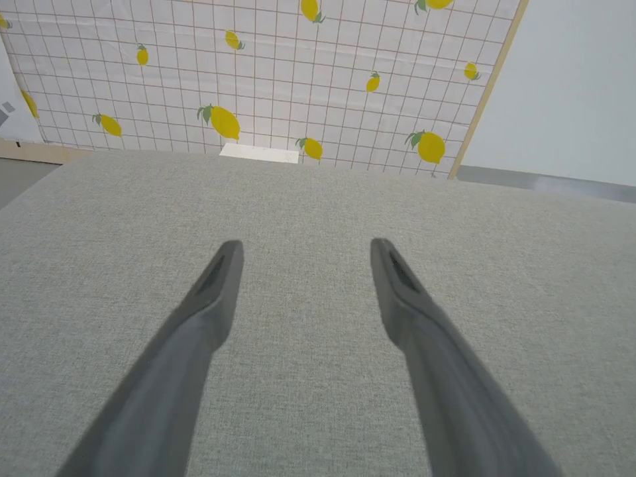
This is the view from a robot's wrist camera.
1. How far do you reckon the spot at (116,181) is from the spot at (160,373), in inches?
Roughly 14.5 inches
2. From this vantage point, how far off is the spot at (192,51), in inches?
Roughly 30.2 inches
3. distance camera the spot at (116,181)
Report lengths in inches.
Roughly 13.9 inches
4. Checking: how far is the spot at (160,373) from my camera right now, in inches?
Roughly 2.4 inches
